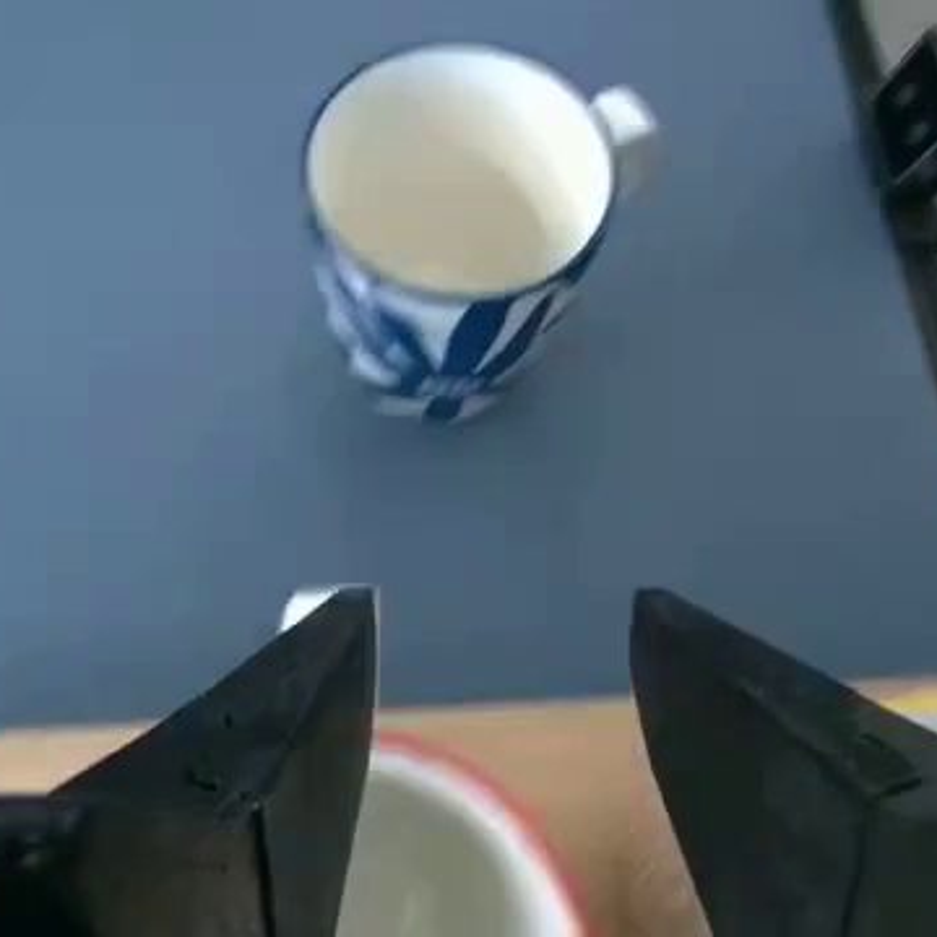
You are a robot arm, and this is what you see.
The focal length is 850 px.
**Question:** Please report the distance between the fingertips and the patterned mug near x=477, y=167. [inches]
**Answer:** 7.4

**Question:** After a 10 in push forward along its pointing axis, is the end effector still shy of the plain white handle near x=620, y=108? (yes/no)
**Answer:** No

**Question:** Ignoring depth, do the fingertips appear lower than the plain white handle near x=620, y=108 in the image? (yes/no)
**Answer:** Yes

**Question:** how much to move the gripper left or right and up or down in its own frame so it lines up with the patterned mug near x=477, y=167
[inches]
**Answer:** right: 0.2, up: 2.2

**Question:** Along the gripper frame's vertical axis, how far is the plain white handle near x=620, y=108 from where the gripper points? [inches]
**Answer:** up: 2.9

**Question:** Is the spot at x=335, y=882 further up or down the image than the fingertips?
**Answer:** Down

